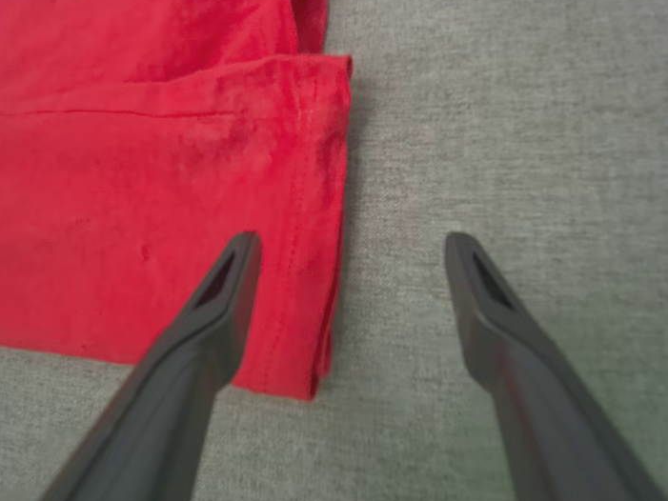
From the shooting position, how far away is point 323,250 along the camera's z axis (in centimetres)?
13.8

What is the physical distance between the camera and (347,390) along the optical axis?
0.136 m

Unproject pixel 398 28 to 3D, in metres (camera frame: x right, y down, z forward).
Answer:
(0.022, -0.076, 0.153)

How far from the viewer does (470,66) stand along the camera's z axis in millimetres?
143

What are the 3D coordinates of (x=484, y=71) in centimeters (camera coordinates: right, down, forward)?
(4.7, -5.6, 14.2)

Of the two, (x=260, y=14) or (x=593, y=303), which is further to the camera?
(x=260, y=14)

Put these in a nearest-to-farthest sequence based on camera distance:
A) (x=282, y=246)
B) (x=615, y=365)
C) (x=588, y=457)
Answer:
(x=588, y=457) → (x=615, y=365) → (x=282, y=246)

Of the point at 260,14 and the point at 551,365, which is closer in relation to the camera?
the point at 551,365

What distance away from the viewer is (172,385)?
0.238 ft

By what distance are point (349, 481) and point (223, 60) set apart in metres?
0.144

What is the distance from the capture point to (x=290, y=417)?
0.139m

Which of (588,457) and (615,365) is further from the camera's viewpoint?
(615,365)

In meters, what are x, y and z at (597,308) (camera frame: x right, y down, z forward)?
(0.070, 0.015, 0.121)

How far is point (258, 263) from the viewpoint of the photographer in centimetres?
10.4

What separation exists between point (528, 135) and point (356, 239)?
0.060 m

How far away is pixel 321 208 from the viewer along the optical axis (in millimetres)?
140

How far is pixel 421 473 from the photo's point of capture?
0.128 meters

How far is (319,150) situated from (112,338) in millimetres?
90

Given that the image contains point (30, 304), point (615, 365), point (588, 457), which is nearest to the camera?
point (588, 457)

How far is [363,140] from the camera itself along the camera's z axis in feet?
0.482

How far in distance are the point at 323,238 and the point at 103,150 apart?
0.279 feet

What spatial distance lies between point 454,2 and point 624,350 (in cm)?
11.9

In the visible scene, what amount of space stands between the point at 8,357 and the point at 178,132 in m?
0.104
